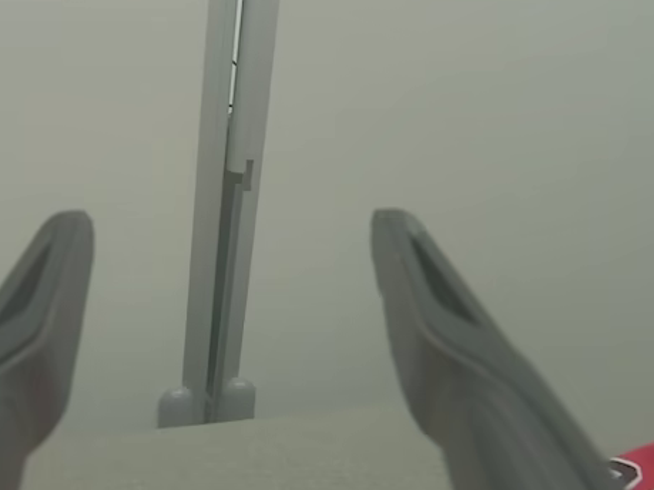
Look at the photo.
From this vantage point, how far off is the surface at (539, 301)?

963 mm

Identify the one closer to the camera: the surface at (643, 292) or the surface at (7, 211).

the surface at (7, 211)

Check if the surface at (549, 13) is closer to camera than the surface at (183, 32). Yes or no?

no

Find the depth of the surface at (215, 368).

814 mm

